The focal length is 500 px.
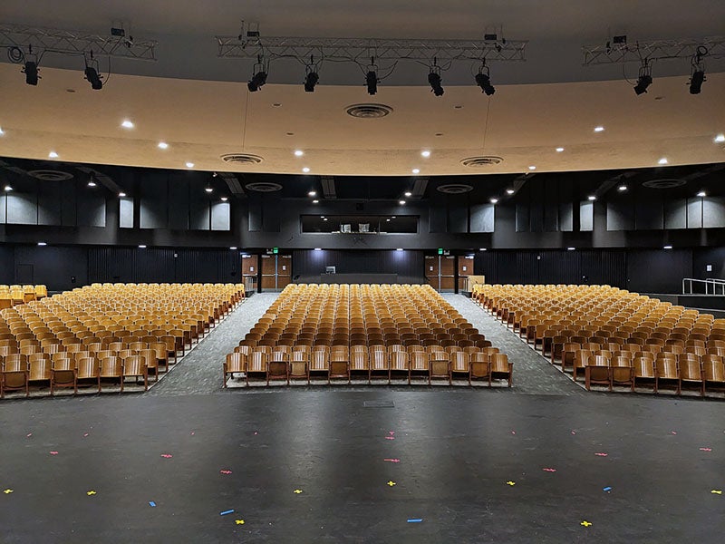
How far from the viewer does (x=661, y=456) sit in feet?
15.7

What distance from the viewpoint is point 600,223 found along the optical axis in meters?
21.7

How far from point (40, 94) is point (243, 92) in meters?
3.47

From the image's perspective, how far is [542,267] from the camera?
80.7 ft

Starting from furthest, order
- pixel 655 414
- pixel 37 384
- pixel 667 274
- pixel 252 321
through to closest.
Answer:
1. pixel 667 274
2. pixel 252 321
3. pixel 37 384
4. pixel 655 414

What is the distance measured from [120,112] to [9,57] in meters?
2.47

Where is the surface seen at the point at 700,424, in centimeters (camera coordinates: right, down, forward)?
(383, 173, 568)

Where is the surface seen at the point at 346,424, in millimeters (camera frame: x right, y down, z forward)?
(-179, 1725, 5652)

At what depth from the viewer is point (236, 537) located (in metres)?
3.39

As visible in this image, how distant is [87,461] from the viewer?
15.1 ft

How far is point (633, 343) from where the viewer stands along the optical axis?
949 cm

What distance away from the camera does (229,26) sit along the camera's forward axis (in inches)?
277

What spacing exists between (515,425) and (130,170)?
2087cm

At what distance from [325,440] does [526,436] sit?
2.12 m

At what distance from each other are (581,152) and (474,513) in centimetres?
1186

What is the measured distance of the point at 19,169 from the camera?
18.1 m

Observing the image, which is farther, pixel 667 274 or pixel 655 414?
pixel 667 274

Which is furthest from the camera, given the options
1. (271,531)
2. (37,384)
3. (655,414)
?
(37,384)

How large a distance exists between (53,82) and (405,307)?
30.0ft

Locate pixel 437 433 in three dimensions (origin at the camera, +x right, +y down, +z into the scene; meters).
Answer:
(0.81, 1.75, 5.40)

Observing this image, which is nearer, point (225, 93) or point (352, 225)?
point (225, 93)

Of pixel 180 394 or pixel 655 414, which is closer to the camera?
pixel 655 414

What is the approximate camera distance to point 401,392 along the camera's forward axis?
718 cm
